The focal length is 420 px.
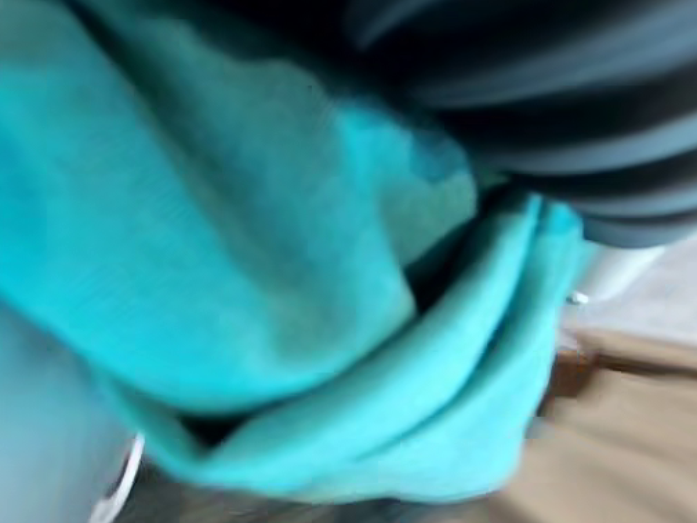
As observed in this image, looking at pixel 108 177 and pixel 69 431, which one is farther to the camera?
pixel 69 431

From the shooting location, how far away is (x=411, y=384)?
7.3cm

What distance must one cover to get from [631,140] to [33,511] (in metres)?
0.16

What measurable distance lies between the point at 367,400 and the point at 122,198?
0.167 feet

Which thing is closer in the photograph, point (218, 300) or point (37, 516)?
point (218, 300)

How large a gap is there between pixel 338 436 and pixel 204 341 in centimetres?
2.9

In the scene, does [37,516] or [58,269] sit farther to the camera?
[37,516]

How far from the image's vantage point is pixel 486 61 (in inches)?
2.46

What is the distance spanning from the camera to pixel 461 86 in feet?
0.22

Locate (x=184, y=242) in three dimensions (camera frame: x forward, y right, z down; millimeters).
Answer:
(68, -27, -3)

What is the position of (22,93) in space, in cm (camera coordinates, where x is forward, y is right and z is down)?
(5.7, -4.7, -2.4)

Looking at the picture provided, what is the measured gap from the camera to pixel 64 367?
10.0 cm

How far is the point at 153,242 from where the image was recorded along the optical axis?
6.7 centimetres

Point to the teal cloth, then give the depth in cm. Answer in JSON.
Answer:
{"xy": [216, 254], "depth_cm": 6.8}

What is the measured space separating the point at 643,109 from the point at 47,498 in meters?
0.16

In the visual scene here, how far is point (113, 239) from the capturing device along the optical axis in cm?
6.6

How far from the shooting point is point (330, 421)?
0.235ft

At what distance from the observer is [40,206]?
6.4cm
